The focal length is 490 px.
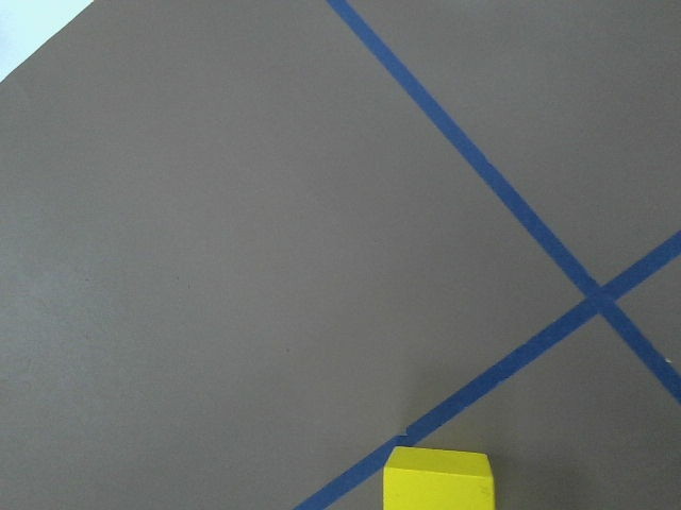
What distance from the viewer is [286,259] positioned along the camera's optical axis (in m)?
0.317

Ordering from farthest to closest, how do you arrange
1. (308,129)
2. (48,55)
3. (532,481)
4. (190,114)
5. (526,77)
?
(48,55), (190,114), (308,129), (526,77), (532,481)

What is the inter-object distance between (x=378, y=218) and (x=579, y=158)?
12.1cm

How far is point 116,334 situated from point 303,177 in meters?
0.167

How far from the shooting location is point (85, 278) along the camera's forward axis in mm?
349

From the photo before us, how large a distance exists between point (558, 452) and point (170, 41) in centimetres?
37.0

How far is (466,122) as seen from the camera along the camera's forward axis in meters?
0.303

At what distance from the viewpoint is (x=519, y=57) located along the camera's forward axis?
30.1cm

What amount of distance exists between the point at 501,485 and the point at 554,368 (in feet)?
0.230

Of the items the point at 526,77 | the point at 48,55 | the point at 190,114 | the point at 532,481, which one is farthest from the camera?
the point at 48,55

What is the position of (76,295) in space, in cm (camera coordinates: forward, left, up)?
(34.9, 18.7, -2.8)

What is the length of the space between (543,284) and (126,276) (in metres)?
0.270

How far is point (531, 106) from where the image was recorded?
29.6cm

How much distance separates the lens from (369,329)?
29.9 centimetres

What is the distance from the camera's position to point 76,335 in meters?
0.344

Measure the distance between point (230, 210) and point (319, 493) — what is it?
0.610 feet

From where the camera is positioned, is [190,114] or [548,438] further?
[190,114]

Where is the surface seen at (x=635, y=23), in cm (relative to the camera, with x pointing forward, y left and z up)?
(28.9, -17.4, 13.8)

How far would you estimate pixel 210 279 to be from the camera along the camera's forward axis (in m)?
0.327

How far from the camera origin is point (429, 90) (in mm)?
312

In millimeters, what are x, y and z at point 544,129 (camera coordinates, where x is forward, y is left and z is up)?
(292, -120, 76)

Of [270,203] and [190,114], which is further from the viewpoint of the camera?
[190,114]

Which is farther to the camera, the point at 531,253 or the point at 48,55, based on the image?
the point at 48,55
